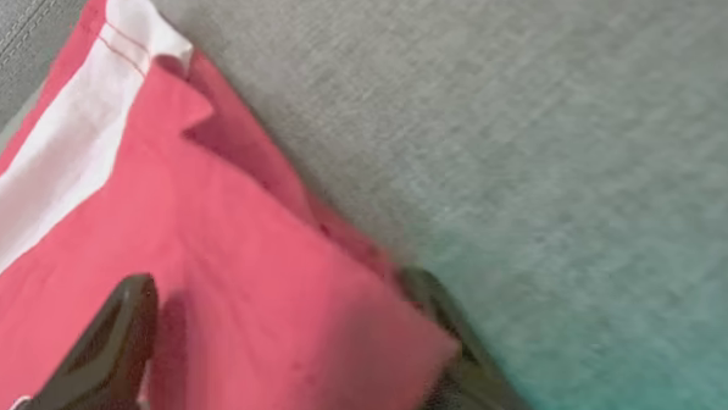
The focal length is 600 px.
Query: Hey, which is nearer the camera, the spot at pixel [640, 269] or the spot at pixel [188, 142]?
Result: the spot at pixel [640, 269]
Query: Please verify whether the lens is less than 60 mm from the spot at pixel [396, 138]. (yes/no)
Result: no
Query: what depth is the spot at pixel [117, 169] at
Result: ~139 mm
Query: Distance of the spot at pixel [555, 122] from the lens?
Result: ~99 mm
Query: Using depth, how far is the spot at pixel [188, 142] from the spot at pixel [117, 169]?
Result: ~34 mm
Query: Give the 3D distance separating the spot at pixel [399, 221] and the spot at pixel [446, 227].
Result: ~9 mm
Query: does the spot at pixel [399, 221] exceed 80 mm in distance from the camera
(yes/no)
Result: yes
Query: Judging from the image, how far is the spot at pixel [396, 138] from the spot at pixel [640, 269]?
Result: ~46 mm
